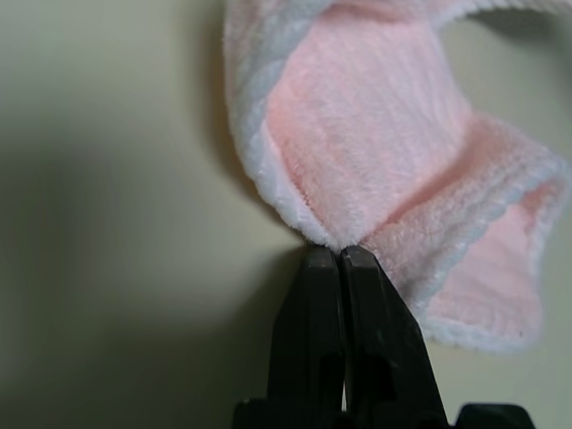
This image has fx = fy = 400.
Identify whichever of the surface at (159, 174) and the surface at (518, 265) lies farther from the camera.

surface at (518, 265)

Identify whichever of the surface at (176, 5) and the surface at (551, 79) lies farther from the camera.

surface at (551, 79)

Identify whichever of the surface at (345, 220) and the surface at (44, 71) lies farther from the camera.

surface at (345, 220)

Depth of the surface at (228, 178) from the viewer in mm? Number only.

112

